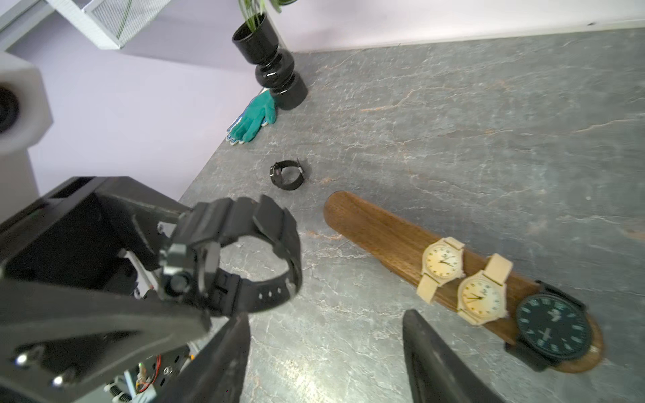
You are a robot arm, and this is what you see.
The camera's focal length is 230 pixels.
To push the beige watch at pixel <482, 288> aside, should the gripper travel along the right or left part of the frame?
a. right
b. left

a. right

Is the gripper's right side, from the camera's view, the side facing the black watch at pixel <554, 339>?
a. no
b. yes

b. yes

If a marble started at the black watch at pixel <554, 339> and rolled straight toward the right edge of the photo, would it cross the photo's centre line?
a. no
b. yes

a. no

